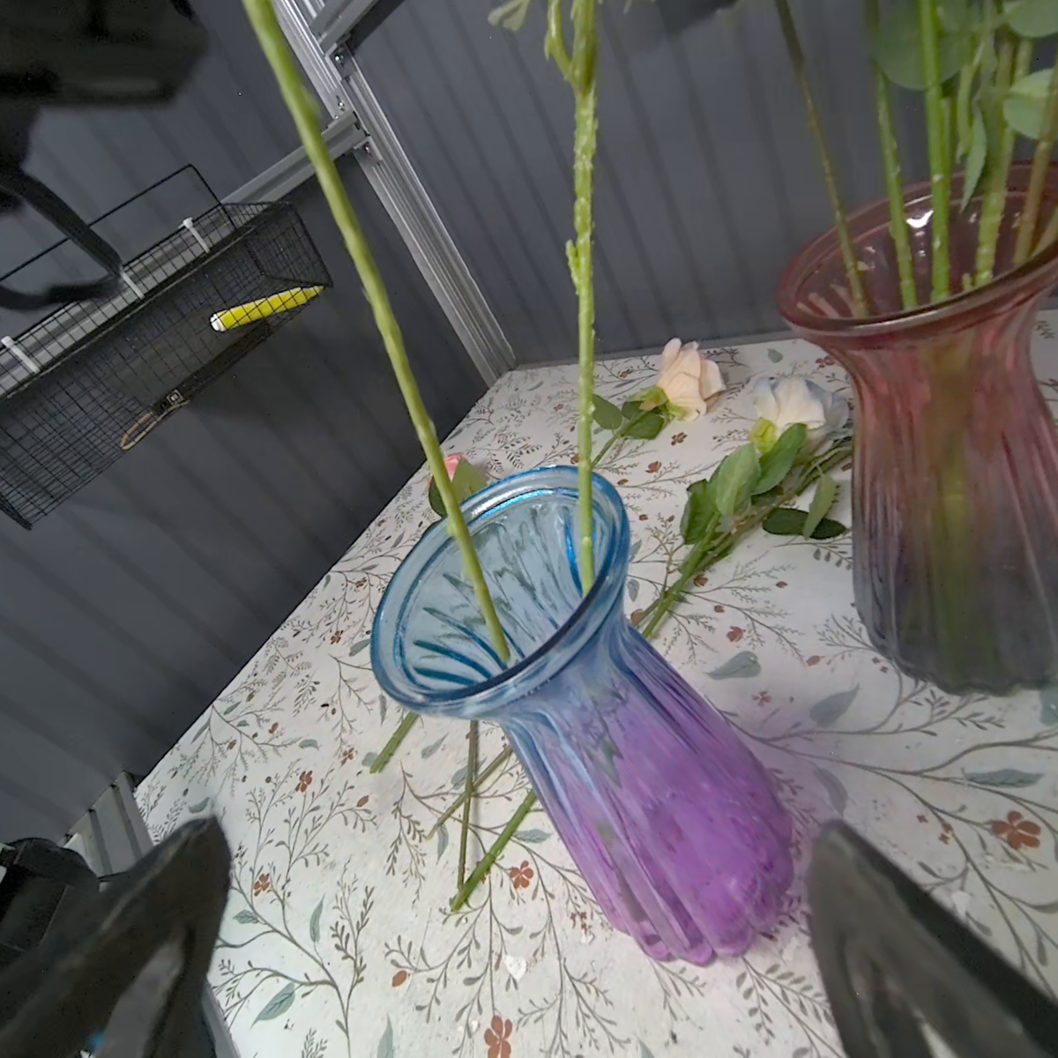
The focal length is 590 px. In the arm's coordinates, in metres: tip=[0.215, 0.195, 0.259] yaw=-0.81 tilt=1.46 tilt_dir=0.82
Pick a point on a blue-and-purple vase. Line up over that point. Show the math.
Blue-and-purple vase: pixel (579, 698)
Where the gripper would land: below the image
Offset right in the image ≈ -0.008 m
Offset up in the image ≈ 0.080 m
Image right, in the arm's axes = (cos(yaw), sin(yaw)) = (cos(-0.81), sin(-0.81)) = (0.689, -0.724)
Image up, in the arm's axes = (-sin(yaw), cos(yaw)) = (0.724, 0.689)
Move = offset right × image right + offset up × image up = -0.008 × (0.689, -0.724) + 0.080 × (0.724, 0.689) = (0.052, 0.061) m
Target = tip + move = (0.215, 0.195) + (0.052, 0.061) = (0.267, 0.256) m
Distance to move = √(0.052² + 0.061²) = 0.080 m
Lined up before moving (within 0.02 m)? 0.080 ≥ 0.02, so no
